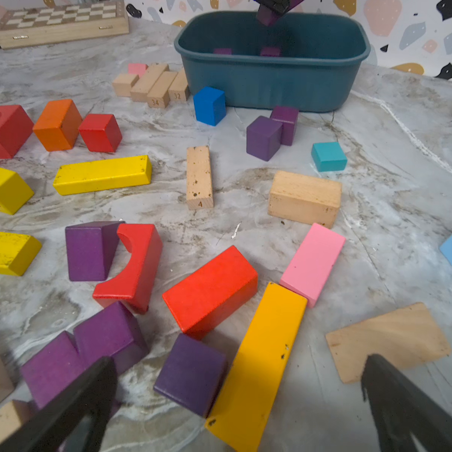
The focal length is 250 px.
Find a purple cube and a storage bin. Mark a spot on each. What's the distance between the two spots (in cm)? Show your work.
Purple cube: at (192, 374), depth ≈ 13.9 cm
Storage bin: at (305, 79), depth ≈ 28.8 cm
Difference across the image ≈ 25.0 cm
Depth difference = 28.8 − 13.9 = 14.9 cm
Distance = √(difference across the image² + depth difference²) = √(25.0² + 14.9²) = 29.1 cm
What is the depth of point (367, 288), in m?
0.196
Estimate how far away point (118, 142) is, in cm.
30.6
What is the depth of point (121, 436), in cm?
14.7
